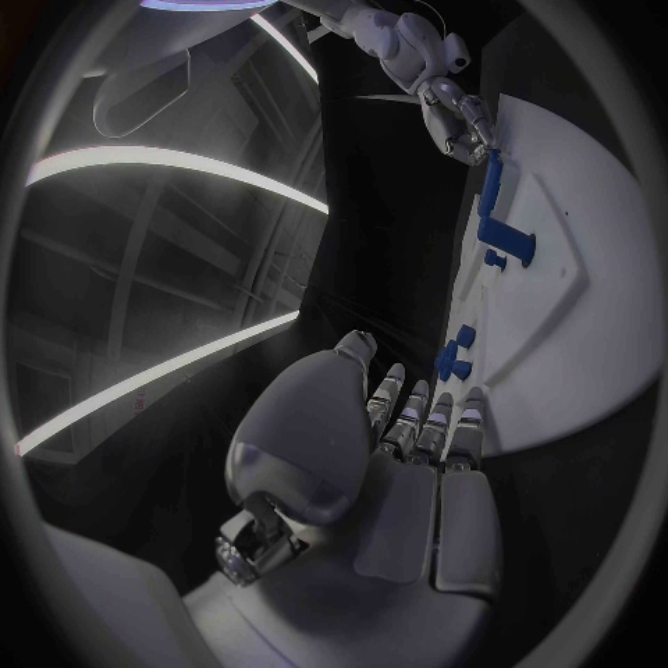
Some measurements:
[request] Find the distance between the surface at (483, 329) and the camera. No need to be exact.
[reply] Somewhere near 133 mm.
